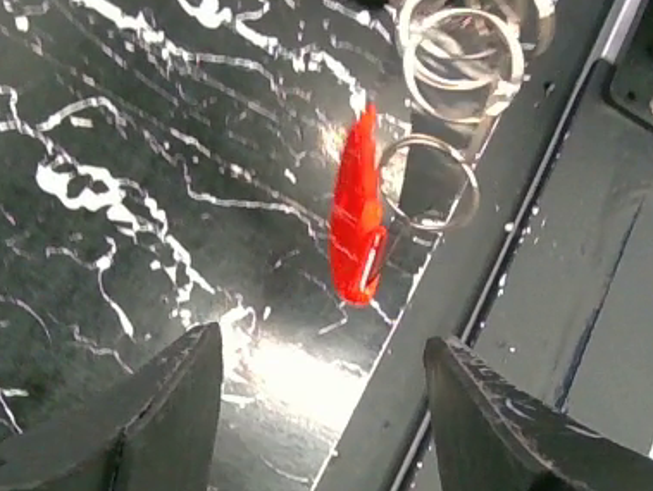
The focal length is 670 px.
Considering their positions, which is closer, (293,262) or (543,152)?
(293,262)

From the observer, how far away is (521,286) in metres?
0.384

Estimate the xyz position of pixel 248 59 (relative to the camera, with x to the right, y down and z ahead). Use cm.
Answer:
(-4.4, -10.6, 38.7)

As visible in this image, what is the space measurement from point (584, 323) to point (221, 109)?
24.0 cm

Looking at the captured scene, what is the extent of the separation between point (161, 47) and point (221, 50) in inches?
1.31

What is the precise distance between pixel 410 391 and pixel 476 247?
9.4 centimetres

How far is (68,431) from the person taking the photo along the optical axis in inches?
3.23

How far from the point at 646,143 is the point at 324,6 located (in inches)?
8.71

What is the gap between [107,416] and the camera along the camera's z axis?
3.49 inches

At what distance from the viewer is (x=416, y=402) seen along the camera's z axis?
361mm

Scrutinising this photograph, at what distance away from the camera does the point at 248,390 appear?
34.0 cm

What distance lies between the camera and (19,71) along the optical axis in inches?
14.09

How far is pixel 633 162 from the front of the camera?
420 millimetres

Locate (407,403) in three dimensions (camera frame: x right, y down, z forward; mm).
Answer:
(44, 85, 360)

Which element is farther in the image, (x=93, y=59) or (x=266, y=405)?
(x=93, y=59)

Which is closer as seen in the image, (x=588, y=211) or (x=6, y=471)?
(x=6, y=471)

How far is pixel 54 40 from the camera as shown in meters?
0.366

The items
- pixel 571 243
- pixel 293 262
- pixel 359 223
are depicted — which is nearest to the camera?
pixel 359 223

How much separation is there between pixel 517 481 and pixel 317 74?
0.342 meters

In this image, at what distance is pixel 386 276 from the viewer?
370 mm

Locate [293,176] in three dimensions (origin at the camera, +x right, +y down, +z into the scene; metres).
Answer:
(-0.018, -0.038, 0.374)

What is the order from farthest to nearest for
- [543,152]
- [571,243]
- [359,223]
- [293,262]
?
[543,152]
[571,243]
[293,262]
[359,223]

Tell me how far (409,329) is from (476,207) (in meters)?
0.087
